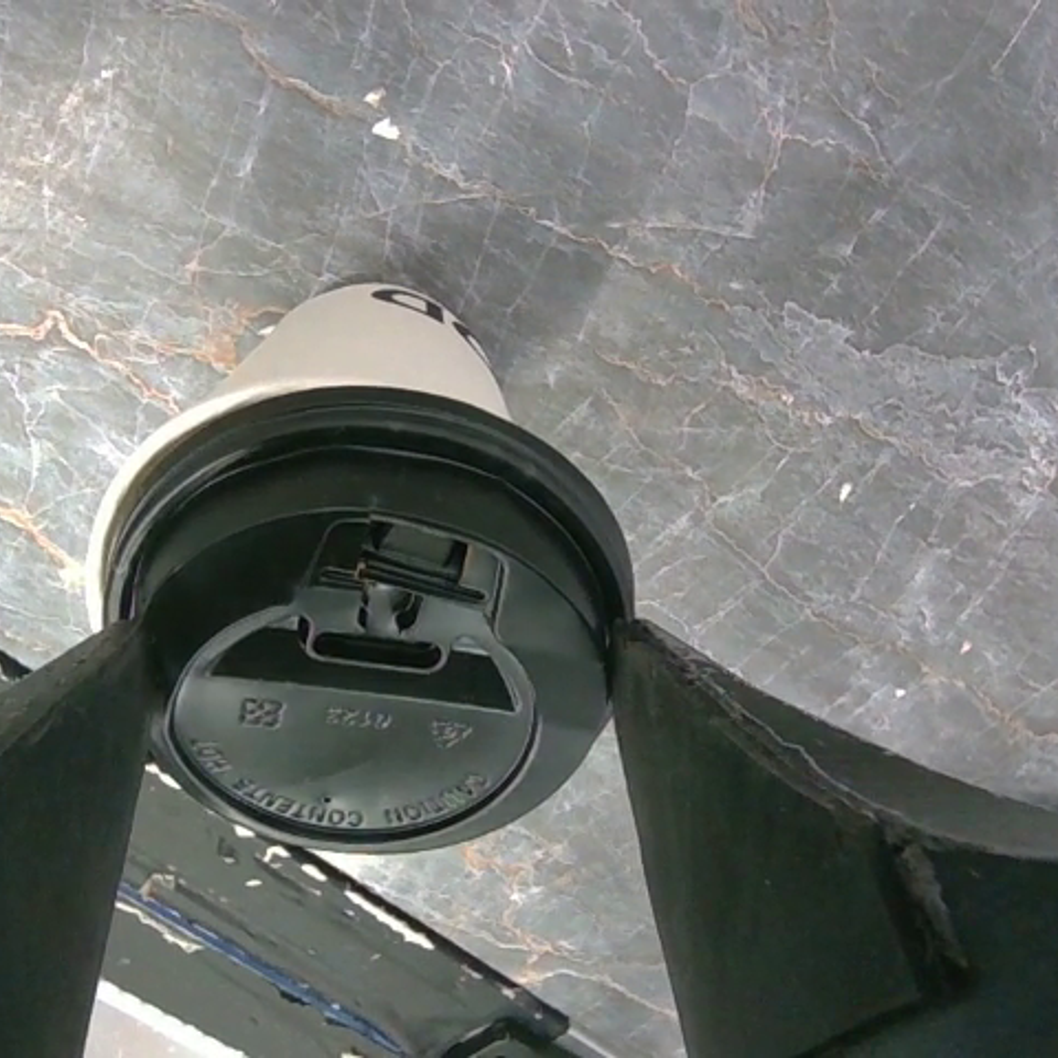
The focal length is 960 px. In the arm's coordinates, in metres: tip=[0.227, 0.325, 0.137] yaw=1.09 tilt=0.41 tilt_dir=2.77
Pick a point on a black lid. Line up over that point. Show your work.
Black lid: pixel (375, 664)
Spot straight below the gripper: (379, 639)
Error right in the image ≈ -0.001 m
Error up in the image ≈ -0.002 m
Image right, in the arm's axes = (cos(yaw), sin(yaw)) = (cos(1.09), sin(1.09)) = (0.462, 0.887)
Image up, in the arm's axes = (-sin(yaw), cos(yaw)) = (-0.887, 0.462)
Move = error right * image right + error up * image up = -0.001 * (0.462, 0.887) + (-0.002) * (-0.887, 0.462) = (0.001, -0.002) m
Goal = tip + move = (0.227, 0.325) + (0.001, -0.002) = (0.228, 0.323) m
Length of the move = sqrt(0.001^2 + (-0.002)^2) = 0.002 m
Lined up before the move (within 0.02 m)? 0.002 < 0.02, so yes
